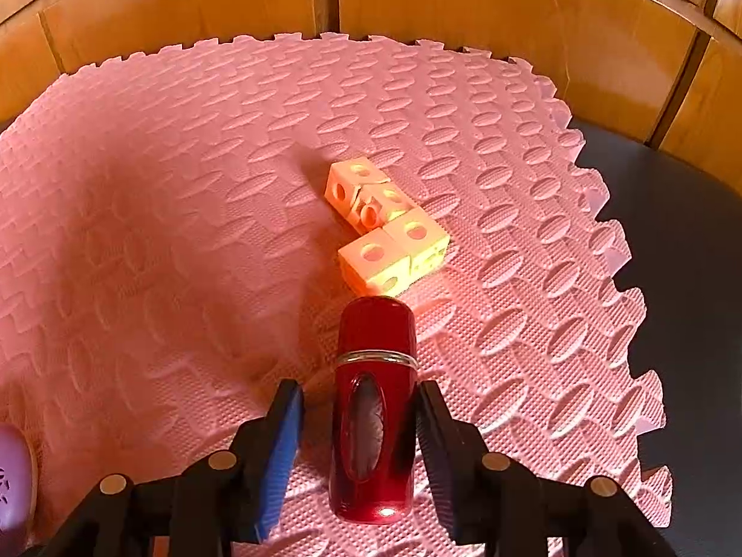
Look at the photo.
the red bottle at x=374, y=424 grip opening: 2.4 centimeters
